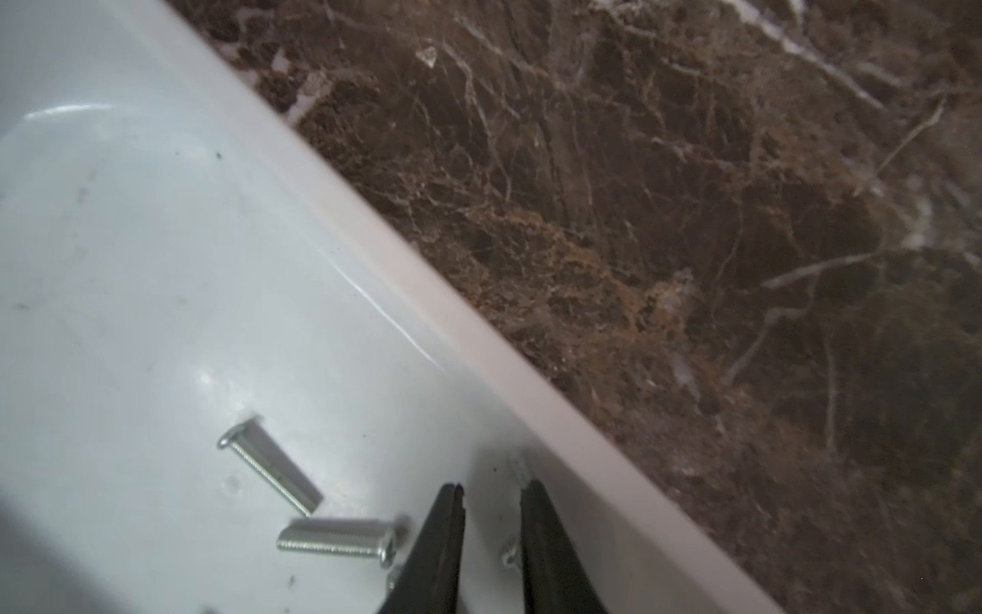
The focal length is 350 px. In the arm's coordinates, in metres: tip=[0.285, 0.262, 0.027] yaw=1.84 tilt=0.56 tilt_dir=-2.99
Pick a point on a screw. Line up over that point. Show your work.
Screw: pixel (325, 535)
Where the gripper would land: (486, 486)
Offset right in the picture ≈ -0.048 m
Offset up in the picture ≈ -0.011 m
Picture right, in the arm's axes = (cos(yaw), sin(yaw)) = (cos(1.84), sin(1.84)) = (-0.266, 0.964)
Picture up, in the arm's axes = (-sin(yaw), cos(yaw)) = (-0.964, -0.266)
Move = offset right × picture right + offset up × picture up = -0.048 × (-0.266, 0.964) + (-0.011) × (-0.964, -0.266) = (0.023, -0.043) m
New position = tip + move = (0.285, 0.262) + (0.023, -0.043) = (0.308, 0.219) m
Length of the move = √(0.023² + (-0.043)²) = 0.049 m
Lined up already (within 0.02 m)? 0.049 ≥ 0.02, so no
